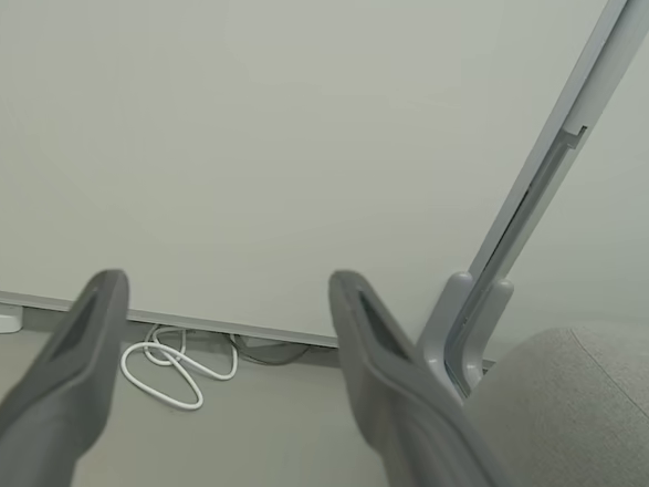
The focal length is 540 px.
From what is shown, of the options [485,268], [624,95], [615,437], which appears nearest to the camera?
[615,437]

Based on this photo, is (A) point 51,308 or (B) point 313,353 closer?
(A) point 51,308

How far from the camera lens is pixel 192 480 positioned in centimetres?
66.1

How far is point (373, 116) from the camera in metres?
0.73

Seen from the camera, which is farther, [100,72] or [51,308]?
[51,308]

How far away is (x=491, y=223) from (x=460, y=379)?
0.893 ft

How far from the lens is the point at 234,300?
2.706 ft

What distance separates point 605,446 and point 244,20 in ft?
1.87

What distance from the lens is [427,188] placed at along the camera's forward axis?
2.643 feet

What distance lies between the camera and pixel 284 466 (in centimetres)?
73.6

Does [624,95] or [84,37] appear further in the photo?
[624,95]

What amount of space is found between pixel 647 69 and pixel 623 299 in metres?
0.41

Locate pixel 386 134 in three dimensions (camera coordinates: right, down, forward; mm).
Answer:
(83, -147, 750)

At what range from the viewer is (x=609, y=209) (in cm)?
89.5

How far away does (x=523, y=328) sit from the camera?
38.96 inches

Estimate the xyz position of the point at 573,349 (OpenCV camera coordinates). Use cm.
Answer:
(25.5, 10.9, 59.0)

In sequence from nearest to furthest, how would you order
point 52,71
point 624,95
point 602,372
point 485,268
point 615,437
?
point 615,437 < point 602,372 < point 52,71 < point 624,95 < point 485,268

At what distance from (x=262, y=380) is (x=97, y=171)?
421 millimetres

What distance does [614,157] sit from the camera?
84.7cm

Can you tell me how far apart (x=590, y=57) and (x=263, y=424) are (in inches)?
26.72

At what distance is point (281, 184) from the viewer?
0.75 meters

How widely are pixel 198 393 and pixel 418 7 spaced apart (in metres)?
0.61

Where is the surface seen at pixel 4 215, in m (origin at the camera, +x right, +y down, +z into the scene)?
(-0.426, -0.038, 0.672)
